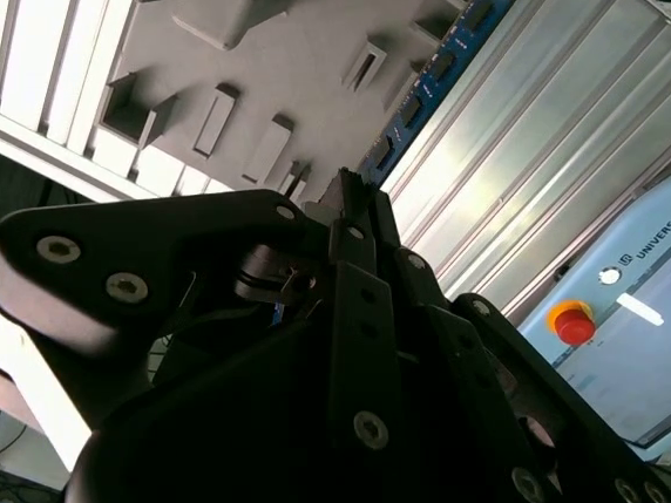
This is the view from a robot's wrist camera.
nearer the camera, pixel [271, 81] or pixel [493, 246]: pixel [271, 81]
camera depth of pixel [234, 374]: 0.071 metres
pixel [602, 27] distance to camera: 0.312 metres
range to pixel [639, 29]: 0.312 metres
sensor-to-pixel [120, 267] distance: 0.075 metres
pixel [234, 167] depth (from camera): 0.373 metres
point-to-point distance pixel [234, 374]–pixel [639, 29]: 0.368 metres
